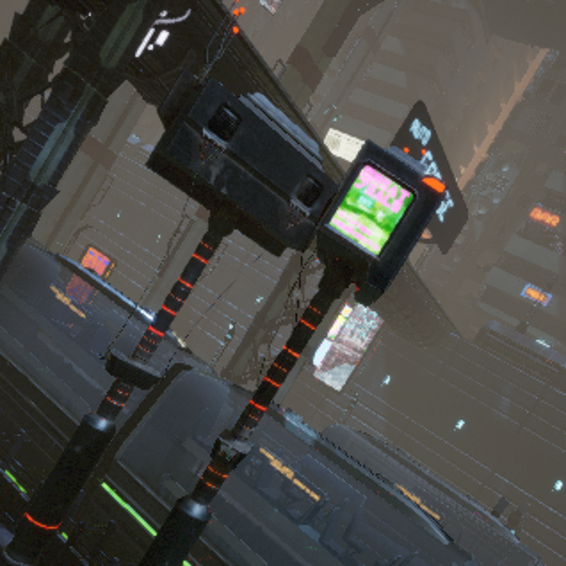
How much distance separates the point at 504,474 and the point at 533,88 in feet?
122

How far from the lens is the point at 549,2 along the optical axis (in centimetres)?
4664

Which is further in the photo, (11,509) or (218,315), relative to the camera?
(218,315)

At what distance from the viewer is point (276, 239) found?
10450 millimetres

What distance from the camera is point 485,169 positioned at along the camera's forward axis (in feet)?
164

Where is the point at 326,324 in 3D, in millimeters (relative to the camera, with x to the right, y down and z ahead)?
(2014, 1977, 25248)

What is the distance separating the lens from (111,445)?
536 inches

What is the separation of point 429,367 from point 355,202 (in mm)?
29807

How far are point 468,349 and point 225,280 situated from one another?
66.1ft

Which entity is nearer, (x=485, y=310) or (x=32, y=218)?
(x=32, y=218)

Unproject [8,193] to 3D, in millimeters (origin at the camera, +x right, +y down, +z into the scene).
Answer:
(-5812, -1742, 13755)

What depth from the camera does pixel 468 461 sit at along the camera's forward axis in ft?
104

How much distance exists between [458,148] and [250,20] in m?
29.7

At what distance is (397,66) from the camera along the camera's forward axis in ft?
202

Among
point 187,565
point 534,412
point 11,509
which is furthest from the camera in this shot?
point 534,412

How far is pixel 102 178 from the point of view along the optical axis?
38879 mm

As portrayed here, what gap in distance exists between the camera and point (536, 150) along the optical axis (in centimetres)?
4950

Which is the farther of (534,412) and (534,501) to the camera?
(534,412)

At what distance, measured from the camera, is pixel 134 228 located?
173ft

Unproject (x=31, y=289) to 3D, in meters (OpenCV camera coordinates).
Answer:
(-7.97, 0.43, 19.82)

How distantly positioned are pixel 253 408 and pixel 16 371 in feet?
33.6

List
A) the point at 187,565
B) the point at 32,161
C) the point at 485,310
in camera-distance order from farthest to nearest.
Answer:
the point at 485,310, the point at 32,161, the point at 187,565

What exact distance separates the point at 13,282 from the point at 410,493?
1337 centimetres
